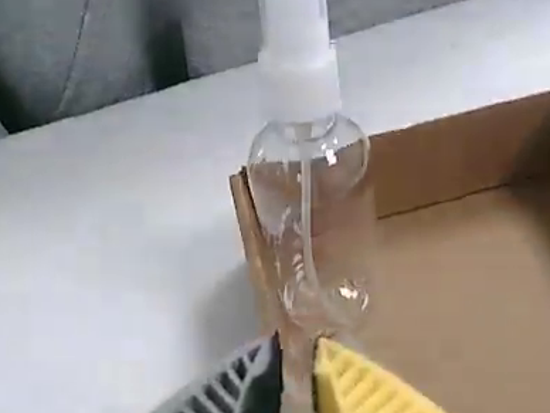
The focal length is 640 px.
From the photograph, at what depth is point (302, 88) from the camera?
0.193 metres

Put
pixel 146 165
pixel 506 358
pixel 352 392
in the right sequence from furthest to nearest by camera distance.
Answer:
1. pixel 146 165
2. pixel 506 358
3. pixel 352 392

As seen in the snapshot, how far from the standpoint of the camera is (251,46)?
42.4cm

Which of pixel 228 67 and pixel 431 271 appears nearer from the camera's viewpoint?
pixel 431 271

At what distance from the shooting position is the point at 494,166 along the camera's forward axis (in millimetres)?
322

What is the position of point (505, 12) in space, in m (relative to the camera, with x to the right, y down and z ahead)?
(0.160, -0.135, 0.439)

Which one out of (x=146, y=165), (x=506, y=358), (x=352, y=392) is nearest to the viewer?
(x=352, y=392)

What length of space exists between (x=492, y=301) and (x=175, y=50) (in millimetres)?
255

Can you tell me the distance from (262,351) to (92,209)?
0.265 meters

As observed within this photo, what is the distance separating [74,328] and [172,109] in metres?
0.156

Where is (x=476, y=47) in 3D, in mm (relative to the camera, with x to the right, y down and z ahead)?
(133, -105, 417)

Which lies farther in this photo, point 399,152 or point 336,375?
point 399,152

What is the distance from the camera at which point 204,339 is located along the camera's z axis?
29.4 cm

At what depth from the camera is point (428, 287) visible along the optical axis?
302 millimetres

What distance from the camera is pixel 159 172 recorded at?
0.374m

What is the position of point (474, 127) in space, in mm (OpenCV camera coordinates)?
(95, -38, 301)

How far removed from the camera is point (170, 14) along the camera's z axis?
15.67 inches

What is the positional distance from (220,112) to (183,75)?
0.053m

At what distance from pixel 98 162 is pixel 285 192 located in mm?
195

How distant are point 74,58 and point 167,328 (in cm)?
19.5

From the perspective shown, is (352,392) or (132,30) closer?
(352,392)

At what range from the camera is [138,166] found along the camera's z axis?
0.379 metres

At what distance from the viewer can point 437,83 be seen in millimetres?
397
